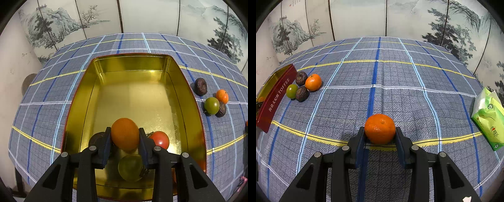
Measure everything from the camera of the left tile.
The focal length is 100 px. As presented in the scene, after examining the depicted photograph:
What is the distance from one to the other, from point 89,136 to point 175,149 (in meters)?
0.141

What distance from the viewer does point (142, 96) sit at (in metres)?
0.177

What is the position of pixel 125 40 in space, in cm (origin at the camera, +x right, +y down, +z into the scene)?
(0.4, -28.7, 34.9)

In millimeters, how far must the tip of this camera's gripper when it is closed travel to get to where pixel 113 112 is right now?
46

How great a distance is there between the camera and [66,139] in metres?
0.105

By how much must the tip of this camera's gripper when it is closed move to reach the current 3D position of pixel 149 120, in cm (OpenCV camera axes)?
(4.2, -1.0, 2.1)

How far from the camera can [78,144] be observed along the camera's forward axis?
0.134 meters

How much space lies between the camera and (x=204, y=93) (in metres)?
0.153

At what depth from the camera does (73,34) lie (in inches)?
30.43

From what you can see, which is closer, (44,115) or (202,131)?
(202,131)

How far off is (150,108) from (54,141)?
7.88 inches

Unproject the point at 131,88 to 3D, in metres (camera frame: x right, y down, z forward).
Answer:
(0.016, -0.033, 0.189)

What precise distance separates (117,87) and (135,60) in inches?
2.79

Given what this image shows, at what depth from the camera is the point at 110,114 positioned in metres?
0.164

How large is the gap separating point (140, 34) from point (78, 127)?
0.481 m

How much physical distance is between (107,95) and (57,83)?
0.616 ft

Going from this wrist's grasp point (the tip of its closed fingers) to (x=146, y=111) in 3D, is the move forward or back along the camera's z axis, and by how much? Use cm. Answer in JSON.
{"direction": "forward", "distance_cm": 2.9}

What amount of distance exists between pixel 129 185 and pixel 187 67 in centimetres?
31.1

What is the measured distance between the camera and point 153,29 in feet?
1.956

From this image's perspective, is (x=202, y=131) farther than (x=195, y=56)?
No

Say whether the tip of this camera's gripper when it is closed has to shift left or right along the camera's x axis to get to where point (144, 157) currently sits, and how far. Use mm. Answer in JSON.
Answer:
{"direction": "right", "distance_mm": 18}

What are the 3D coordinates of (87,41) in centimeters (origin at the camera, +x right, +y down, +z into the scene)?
(-20.5, -35.6, 41.5)

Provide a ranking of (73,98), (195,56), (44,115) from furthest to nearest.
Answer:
(195,56), (44,115), (73,98)

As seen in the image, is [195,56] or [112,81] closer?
[112,81]

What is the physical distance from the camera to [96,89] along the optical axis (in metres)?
0.197

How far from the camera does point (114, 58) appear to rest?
187mm

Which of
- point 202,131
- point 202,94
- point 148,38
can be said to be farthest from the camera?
point 148,38
